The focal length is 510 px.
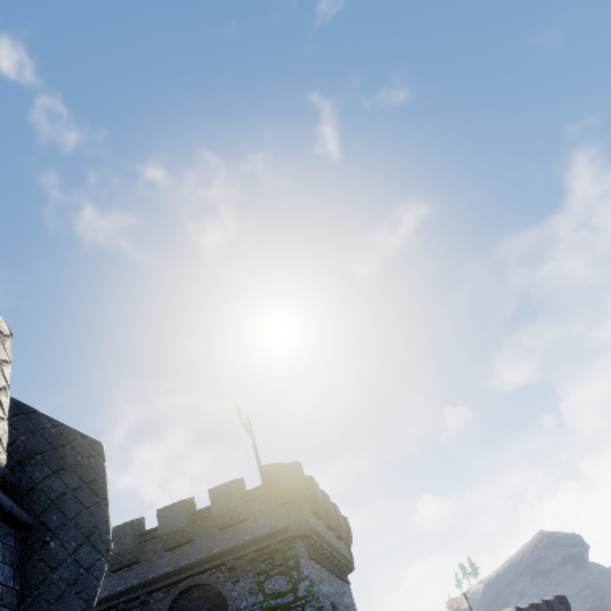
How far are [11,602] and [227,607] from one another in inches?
763

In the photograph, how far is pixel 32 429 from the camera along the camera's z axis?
4.94 m

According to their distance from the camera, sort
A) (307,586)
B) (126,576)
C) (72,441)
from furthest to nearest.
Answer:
(126,576) > (307,586) > (72,441)

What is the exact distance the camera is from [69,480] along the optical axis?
483 centimetres

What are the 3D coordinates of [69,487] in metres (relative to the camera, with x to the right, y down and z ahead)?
(-2.25, 1.77, 4.78)

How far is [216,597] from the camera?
20.5m

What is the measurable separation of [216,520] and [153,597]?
4.16 m

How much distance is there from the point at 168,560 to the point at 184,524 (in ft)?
5.50

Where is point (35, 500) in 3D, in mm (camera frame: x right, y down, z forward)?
(-2422, 1781, 4500)

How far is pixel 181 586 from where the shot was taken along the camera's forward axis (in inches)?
810

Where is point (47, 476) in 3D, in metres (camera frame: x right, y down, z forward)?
(-2.42, 1.63, 4.72)

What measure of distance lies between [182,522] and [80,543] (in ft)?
61.2

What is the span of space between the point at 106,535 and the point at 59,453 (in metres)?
0.92

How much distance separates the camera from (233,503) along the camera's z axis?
69.6 ft

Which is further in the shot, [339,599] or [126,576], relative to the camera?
[339,599]

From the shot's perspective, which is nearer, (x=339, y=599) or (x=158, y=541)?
(x=158, y=541)

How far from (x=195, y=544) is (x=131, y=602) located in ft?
11.9

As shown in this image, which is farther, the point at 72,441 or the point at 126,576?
the point at 126,576

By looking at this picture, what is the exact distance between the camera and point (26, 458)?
4.71m

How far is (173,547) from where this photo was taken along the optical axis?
21.1 metres

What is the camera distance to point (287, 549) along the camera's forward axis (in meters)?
20.4

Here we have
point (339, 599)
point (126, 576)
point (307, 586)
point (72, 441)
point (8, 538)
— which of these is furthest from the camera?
point (339, 599)

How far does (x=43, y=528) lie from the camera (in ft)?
14.3
